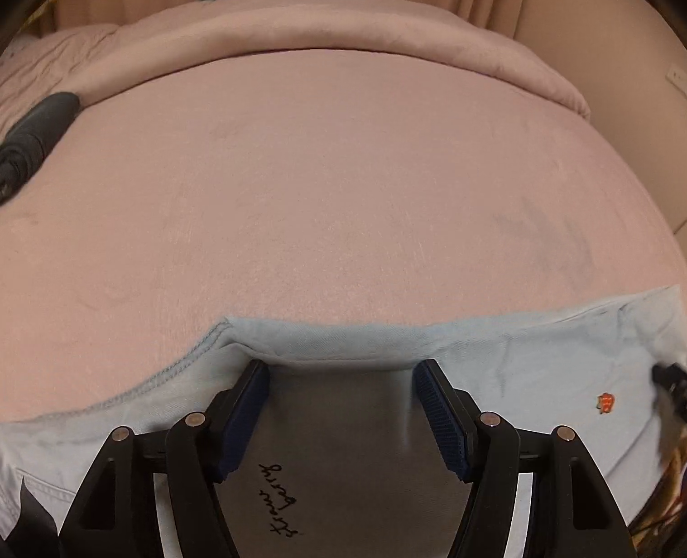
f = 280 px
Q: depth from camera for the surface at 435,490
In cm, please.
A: About 9.2 centimetres
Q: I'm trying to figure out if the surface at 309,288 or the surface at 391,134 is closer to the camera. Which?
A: The surface at 309,288
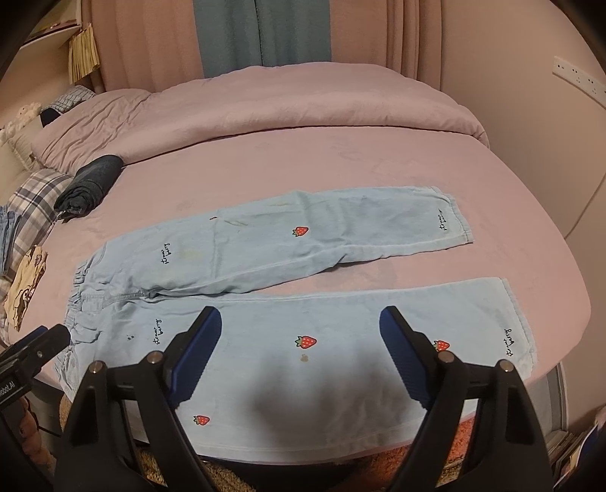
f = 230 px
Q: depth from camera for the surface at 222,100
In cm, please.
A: About 65.3 centimetres
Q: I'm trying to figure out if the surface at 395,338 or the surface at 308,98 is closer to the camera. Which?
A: The surface at 395,338
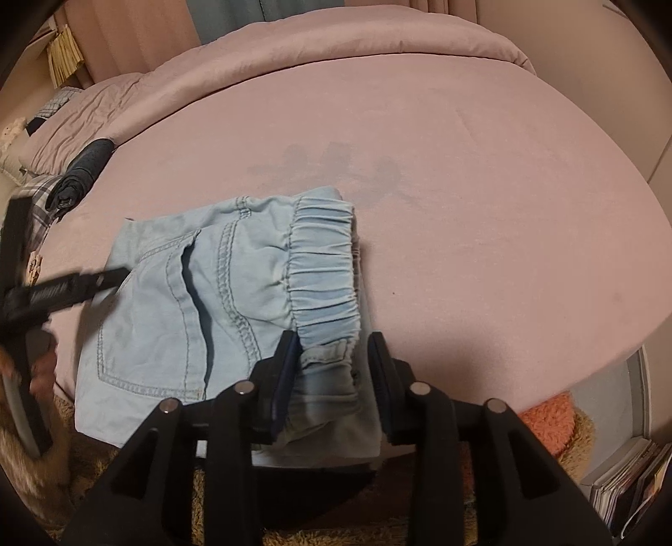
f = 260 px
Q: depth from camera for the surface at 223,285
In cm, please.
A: About 14.0 centimetres
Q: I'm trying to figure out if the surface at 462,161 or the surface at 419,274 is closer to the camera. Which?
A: The surface at 419,274
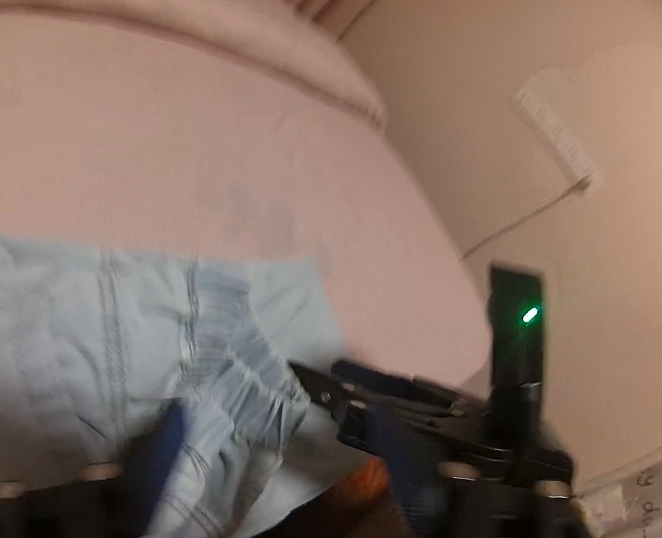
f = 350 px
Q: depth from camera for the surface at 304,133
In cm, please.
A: About 54.7 centimetres
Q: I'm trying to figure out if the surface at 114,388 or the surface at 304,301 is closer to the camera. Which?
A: The surface at 114,388
